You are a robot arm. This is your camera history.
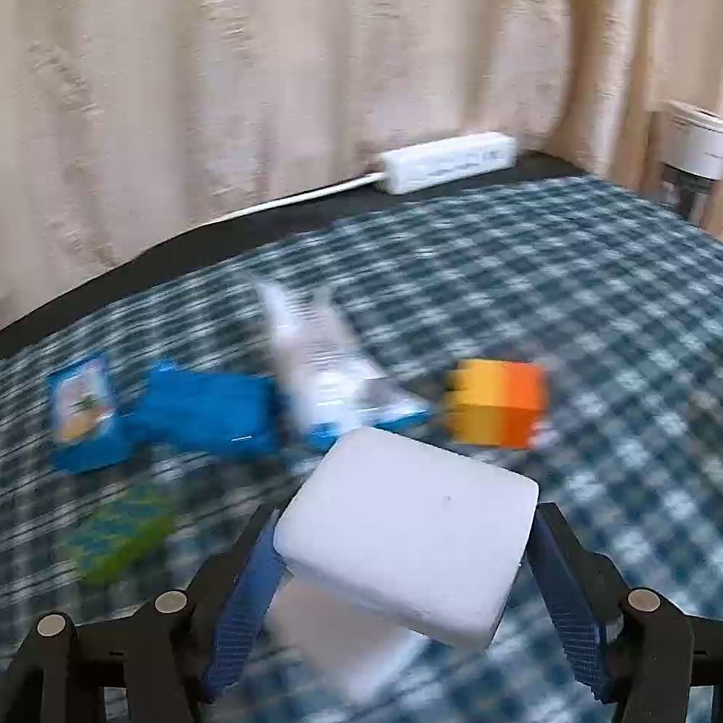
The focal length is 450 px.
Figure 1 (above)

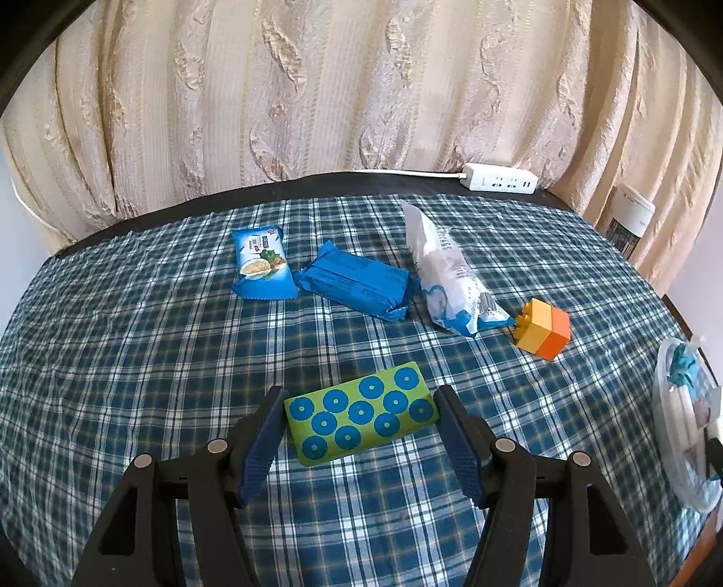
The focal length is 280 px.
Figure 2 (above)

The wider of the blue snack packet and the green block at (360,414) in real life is the blue snack packet.
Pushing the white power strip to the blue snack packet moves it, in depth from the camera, closer
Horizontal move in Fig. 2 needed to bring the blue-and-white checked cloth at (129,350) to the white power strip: right.
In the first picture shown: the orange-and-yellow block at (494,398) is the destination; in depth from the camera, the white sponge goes farther
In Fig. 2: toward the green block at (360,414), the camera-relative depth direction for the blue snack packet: closer
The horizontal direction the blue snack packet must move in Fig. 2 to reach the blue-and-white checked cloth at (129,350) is left.
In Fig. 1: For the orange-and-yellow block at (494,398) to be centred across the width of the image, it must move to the left.
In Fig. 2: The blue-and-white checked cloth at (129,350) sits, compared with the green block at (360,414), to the left in the photo.
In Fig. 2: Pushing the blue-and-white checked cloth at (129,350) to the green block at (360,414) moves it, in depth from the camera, closer
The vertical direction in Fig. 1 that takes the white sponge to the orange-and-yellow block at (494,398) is up.
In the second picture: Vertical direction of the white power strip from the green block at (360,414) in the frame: up
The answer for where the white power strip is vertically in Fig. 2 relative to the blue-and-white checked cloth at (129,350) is up.
